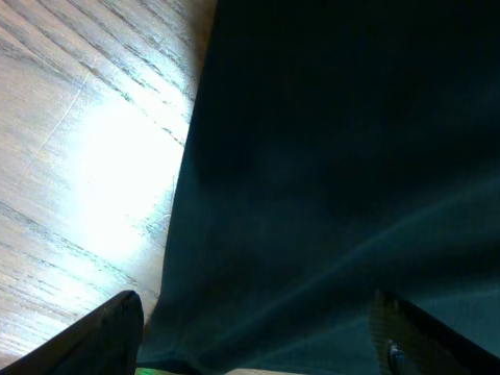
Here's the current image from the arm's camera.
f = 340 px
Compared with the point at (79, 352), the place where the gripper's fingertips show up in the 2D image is higher.
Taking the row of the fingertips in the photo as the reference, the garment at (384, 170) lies above it.
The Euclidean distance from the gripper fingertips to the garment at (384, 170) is 3.1 inches.
